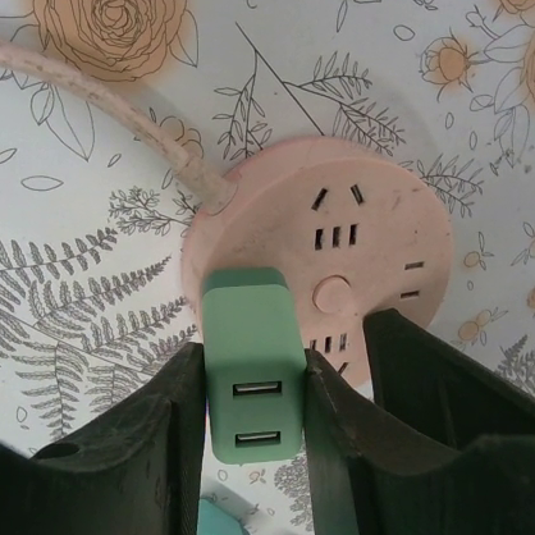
**Locate a socket with one point.**
(337,246)

**What's the overall length of the plug at pixel (250,330) in inches?**
2.3

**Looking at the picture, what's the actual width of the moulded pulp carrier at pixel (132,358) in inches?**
Can't see any moulded pulp carrier

